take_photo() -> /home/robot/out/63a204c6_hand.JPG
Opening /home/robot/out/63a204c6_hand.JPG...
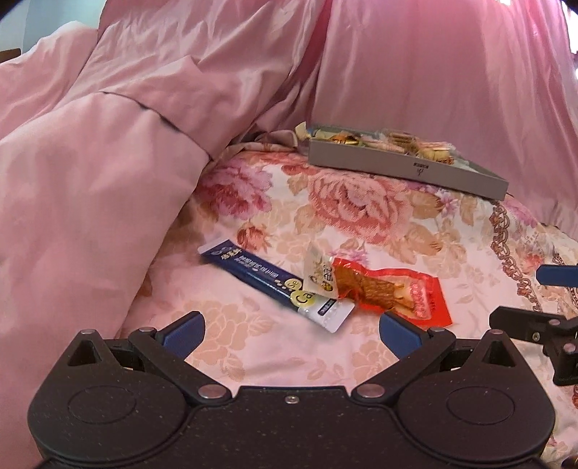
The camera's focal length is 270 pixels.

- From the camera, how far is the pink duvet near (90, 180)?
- The camera is 6.3in from the pink duvet near (90, 180).
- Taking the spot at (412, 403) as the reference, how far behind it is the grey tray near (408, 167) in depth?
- Looks like 11.6in.
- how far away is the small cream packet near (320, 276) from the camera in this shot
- Depth: 10.3in.
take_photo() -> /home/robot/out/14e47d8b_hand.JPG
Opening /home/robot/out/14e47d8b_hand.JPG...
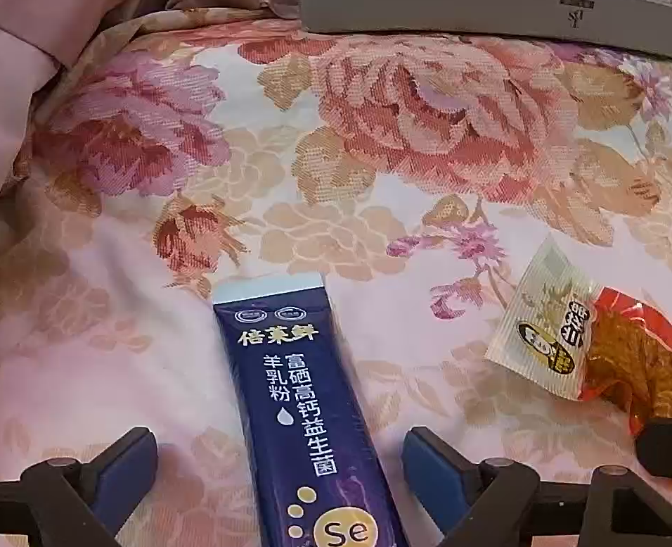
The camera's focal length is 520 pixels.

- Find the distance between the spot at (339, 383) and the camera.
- It's about 6.2in away.
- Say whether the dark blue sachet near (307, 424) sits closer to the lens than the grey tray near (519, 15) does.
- Yes.
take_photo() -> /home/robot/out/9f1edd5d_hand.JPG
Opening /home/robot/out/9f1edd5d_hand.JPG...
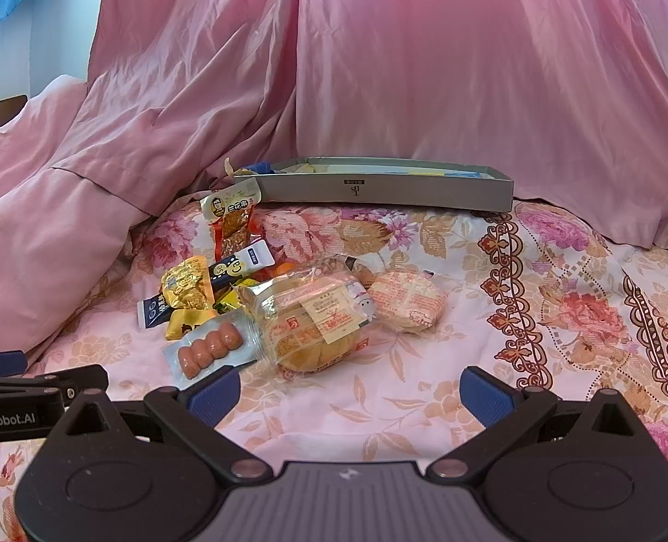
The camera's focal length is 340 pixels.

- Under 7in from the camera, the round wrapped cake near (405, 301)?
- No.
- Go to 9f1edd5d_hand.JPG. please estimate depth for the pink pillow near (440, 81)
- Looks like 20.7in.
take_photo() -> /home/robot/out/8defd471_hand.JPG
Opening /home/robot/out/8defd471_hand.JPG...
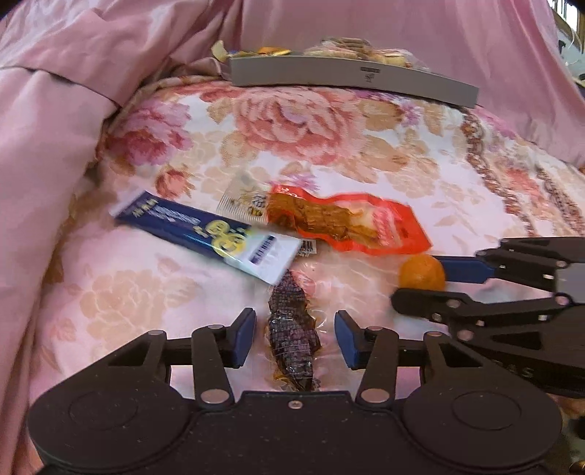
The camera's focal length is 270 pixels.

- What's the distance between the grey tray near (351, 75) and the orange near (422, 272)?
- That's roughly 9.8in.
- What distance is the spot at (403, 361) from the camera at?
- Roughly 3.4in from the viewpoint.
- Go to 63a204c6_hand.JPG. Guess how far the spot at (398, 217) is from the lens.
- Around 13.8in.
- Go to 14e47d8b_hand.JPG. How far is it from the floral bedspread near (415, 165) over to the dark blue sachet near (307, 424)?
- They're about 6.3in apart.
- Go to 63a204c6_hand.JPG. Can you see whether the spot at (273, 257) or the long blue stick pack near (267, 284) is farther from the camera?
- The spot at (273, 257) is further.
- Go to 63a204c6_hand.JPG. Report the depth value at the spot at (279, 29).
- 17.5in, roughly.
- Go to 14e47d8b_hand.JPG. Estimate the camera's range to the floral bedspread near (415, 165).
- Roughly 10.3in from the viewpoint.
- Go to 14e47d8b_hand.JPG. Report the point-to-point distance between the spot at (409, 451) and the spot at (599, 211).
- Roughly 7.3in.
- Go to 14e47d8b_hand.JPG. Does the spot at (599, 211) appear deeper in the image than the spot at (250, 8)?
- No.
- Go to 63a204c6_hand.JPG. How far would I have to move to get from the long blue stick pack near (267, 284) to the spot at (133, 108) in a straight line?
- 9.3in or so.
